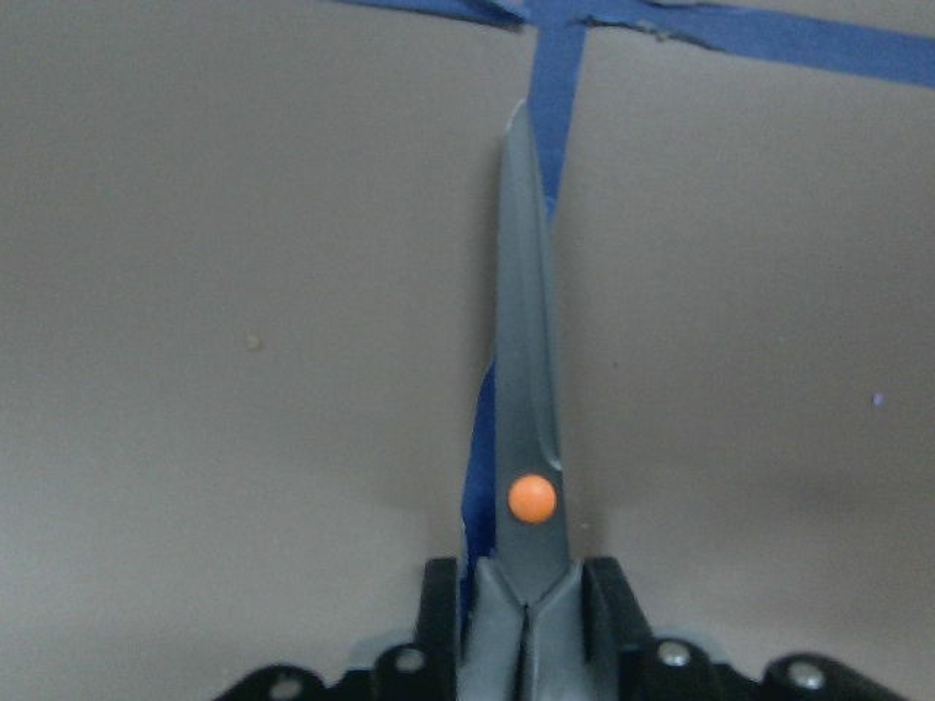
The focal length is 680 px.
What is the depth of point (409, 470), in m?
0.157
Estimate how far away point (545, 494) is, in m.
0.142
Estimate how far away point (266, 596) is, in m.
0.163
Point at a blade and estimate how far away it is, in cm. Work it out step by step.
Pixel: (531, 551)
Endpoints: (525, 108), (533, 602)
Span in the image = √((533 − 525)² + (602 − 108)²) = 494 px
True span ≈ 10.5 cm
Distance from the camera = focal length × true span ÷ span in the image = 680 × 10.5 ÷ 494 = 14.5 cm
